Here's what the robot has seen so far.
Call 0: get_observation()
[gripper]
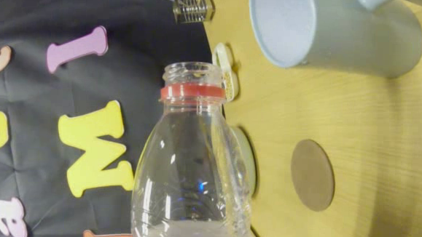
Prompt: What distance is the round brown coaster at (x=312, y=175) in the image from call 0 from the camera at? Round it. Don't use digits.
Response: thirty-one centimetres

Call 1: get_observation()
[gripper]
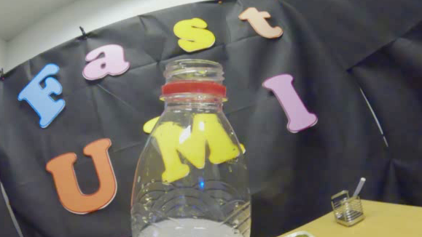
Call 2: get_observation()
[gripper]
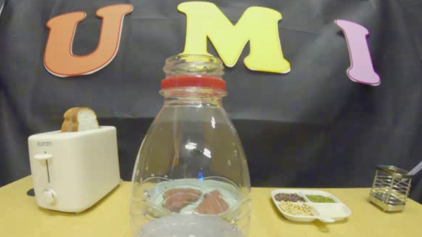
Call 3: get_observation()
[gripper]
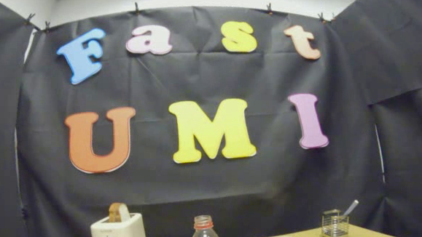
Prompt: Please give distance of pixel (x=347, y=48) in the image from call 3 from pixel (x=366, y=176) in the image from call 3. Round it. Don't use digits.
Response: eighty-eight centimetres

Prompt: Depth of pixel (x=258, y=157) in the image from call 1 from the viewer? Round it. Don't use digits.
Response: ninety-two centimetres

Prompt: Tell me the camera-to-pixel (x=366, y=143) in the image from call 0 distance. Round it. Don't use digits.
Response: twenty-one centimetres

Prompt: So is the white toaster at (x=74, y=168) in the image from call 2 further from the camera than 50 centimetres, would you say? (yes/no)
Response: no

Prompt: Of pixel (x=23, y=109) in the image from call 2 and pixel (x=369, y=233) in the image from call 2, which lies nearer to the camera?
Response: pixel (x=369, y=233) in the image from call 2

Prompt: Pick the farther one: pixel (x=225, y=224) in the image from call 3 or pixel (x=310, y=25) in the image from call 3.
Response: pixel (x=310, y=25) in the image from call 3

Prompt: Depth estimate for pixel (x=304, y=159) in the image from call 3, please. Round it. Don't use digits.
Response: one hundred centimetres

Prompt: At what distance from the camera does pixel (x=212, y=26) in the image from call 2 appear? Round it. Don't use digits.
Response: seventy-one centimetres

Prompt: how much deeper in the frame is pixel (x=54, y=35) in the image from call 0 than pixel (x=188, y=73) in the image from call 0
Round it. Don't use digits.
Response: seventy-four centimetres

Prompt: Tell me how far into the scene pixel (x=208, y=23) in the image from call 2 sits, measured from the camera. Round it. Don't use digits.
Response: seventy-one centimetres

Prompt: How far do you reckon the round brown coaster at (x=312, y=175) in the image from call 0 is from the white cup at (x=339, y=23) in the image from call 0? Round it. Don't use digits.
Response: twenty-eight centimetres

